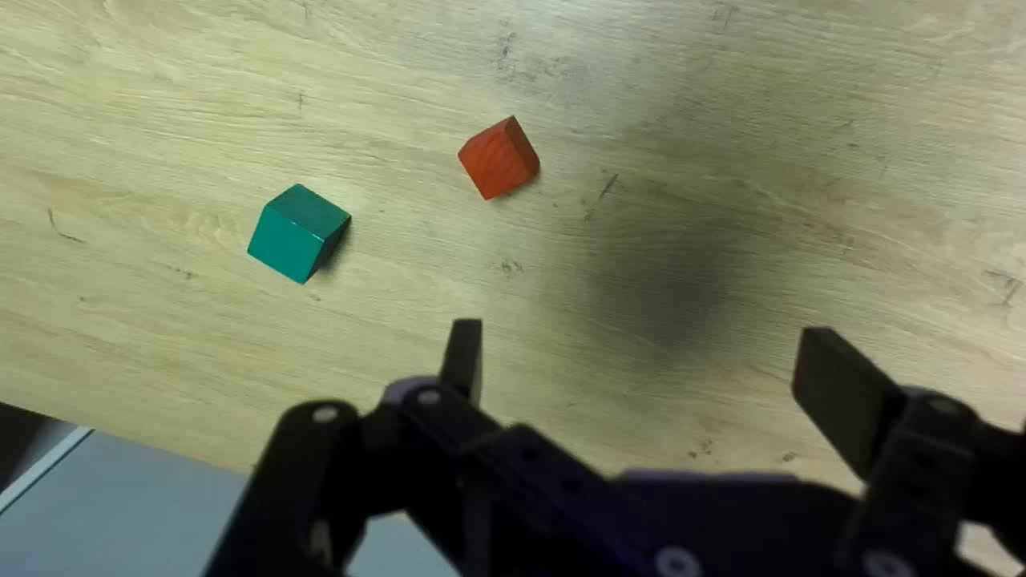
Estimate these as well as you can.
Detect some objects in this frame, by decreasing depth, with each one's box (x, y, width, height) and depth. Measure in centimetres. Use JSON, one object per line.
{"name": "green cube", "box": [248, 184, 103, 100], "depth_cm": 44.3}
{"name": "red wooden cube", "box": [458, 116, 81, 84], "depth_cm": 40.0}

